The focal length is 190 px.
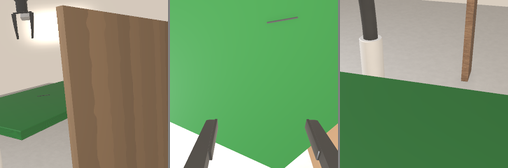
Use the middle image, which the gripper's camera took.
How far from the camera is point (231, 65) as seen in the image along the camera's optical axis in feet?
1.471

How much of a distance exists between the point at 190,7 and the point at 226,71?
6.36 inches

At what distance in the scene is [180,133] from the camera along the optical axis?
1716mm

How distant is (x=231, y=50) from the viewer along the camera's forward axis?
43.0 cm

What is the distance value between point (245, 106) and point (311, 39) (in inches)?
9.18

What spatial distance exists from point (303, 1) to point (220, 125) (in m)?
0.382

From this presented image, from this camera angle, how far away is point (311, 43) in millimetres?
422

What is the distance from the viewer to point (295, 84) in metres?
0.478

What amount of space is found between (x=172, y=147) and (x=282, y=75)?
1.700 m

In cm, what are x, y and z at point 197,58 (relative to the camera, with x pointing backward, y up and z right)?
(-43.9, 5.9, -13.1)

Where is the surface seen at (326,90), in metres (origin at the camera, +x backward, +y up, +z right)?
(-0.487, -0.016, 0.182)

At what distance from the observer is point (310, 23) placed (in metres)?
0.400

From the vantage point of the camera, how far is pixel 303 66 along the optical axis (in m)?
0.452

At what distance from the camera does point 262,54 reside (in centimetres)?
43.5

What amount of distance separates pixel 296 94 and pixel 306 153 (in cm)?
156.2

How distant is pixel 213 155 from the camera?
6.122 ft

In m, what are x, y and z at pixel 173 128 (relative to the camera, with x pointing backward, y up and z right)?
(-1.684, -0.392, -0.710)
